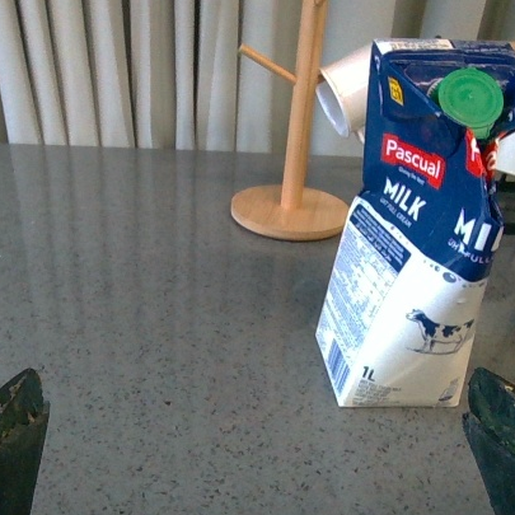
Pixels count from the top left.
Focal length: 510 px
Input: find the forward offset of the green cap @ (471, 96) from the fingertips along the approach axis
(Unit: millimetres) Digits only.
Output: 155
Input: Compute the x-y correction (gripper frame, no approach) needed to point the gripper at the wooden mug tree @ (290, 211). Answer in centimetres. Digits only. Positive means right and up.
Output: [8.6, -14.4]
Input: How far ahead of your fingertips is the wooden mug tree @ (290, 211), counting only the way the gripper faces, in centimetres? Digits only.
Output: 41.3
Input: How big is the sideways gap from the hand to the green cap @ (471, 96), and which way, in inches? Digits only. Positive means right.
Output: 4.4
